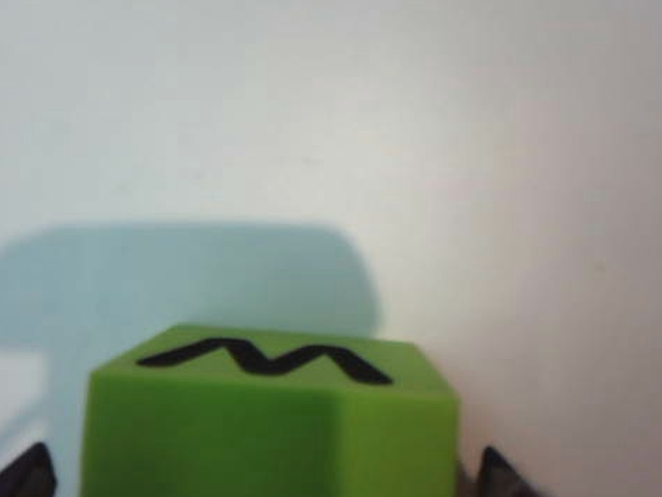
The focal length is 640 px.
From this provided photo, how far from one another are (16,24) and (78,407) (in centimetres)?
8.3

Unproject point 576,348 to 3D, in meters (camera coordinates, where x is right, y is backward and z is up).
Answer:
(0.052, -0.139, -0.021)

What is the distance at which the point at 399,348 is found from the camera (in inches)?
5.11

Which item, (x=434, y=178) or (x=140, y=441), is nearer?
(x=140, y=441)

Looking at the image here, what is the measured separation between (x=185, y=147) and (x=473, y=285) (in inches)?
2.71

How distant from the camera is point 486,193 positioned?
0.14 metres

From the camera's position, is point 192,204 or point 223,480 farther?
point 192,204

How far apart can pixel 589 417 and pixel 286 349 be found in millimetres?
69

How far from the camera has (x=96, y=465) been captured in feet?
0.28

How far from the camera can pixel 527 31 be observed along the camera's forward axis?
13.8 cm

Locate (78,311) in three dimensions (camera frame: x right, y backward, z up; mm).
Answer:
(-54, -136, -13)

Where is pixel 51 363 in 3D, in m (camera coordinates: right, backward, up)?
(-0.059, -0.136, -0.024)

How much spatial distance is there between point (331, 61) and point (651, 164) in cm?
7.3

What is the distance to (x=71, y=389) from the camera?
137 millimetres

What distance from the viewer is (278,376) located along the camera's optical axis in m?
0.09

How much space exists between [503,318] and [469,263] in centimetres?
1.4

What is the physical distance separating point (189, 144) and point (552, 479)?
105 mm

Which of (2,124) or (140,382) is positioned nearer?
(140,382)

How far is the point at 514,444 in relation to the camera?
13.9cm

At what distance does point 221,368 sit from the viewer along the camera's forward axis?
9.5 cm

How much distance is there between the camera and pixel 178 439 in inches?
3.42
